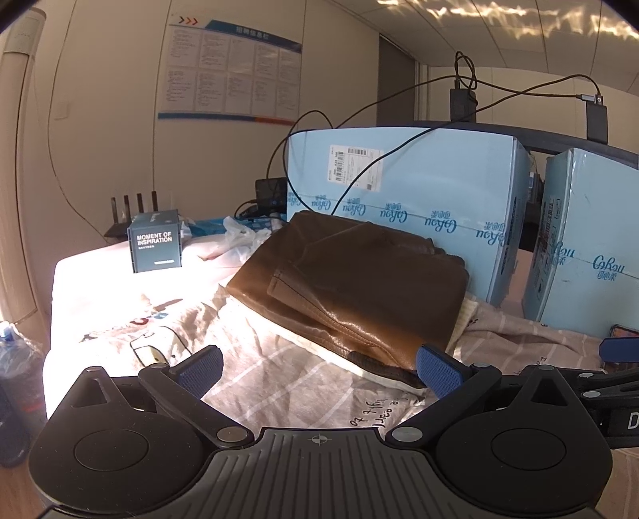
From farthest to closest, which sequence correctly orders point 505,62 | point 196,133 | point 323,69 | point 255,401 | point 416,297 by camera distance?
point 505,62
point 323,69
point 196,133
point 416,297
point 255,401

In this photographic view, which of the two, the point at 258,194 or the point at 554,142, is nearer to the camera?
the point at 554,142

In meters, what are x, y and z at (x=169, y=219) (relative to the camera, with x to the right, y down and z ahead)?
(-0.322, -0.118, 0.568)

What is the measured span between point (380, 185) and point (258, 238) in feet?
0.948

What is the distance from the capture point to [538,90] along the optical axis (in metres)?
2.442

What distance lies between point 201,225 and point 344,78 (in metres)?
2.521

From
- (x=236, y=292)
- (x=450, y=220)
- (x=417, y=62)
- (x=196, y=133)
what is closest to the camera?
(x=236, y=292)

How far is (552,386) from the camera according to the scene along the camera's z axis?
0.234 feet

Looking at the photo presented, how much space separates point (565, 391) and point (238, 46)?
2.370 meters

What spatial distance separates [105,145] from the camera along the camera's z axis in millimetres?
1251

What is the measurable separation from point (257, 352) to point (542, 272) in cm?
40.0

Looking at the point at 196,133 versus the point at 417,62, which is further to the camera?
the point at 417,62

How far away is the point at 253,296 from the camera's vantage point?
32.8 cm

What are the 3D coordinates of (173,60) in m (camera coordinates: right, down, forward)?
(-0.929, -1.349, 1.346)

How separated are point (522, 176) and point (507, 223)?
0.101 meters

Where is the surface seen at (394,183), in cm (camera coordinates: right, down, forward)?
(11.8, -14.7, 45.7)

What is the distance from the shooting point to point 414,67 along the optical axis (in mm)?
3249

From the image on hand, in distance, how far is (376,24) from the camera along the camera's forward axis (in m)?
2.375

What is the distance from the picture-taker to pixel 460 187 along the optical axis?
37.5 cm

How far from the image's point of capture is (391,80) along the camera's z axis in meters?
2.972

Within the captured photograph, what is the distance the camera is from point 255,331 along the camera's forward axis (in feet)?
1.123

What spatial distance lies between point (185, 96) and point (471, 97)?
5.855 ft

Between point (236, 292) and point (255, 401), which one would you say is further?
point (236, 292)
